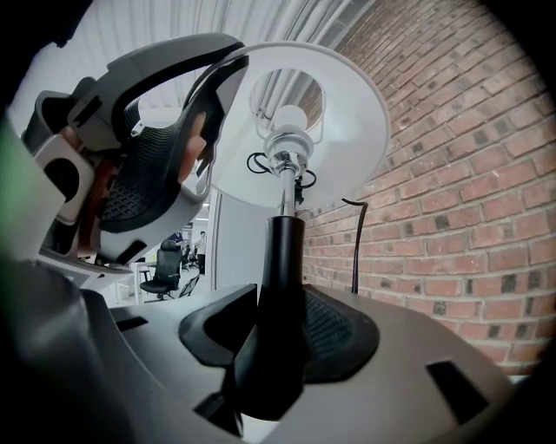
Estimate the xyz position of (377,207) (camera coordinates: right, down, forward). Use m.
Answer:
(0.361, -0.049, 0.418)

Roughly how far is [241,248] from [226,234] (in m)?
0.118

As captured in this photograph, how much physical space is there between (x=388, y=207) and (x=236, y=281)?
0.805m

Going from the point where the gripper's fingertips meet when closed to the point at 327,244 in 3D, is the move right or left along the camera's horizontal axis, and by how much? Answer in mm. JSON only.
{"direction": "right", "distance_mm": 261}

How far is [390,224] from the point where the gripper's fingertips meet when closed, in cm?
46.4

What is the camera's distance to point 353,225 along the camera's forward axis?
521 millimetres

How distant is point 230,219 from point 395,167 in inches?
32.24

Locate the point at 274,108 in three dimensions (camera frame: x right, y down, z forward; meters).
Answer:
(-0.060, -1.189, 1.136)

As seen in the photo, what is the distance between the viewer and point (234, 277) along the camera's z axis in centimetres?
69.4

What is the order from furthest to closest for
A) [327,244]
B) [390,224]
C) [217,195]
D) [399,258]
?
[217,195] → [327,244] → [390,224] → [399,258]

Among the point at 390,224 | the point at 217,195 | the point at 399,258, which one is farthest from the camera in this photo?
the point at 217,195

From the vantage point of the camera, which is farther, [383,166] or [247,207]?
[247,207]

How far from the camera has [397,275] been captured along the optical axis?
320 millimetres

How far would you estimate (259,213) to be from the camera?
823 millimetres

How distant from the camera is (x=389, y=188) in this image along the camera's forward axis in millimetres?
373

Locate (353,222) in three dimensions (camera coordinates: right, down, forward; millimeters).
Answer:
(316, 6, 522)

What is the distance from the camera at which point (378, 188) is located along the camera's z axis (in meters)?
0.413

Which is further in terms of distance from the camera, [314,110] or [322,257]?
[314,110]

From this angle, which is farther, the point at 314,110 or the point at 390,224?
the point at 314,110

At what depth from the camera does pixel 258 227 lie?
806 mm

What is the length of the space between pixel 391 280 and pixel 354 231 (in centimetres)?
24.4

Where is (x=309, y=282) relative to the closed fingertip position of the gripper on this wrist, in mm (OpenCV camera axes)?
(197, 338, 670)

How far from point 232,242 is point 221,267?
157 mm

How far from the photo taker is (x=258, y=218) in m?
0.817

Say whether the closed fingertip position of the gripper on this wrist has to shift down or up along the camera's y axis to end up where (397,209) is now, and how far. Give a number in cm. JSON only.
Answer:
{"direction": "up", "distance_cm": 9.1}

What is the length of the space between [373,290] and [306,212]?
0.617 m

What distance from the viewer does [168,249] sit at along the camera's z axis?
188.8cm
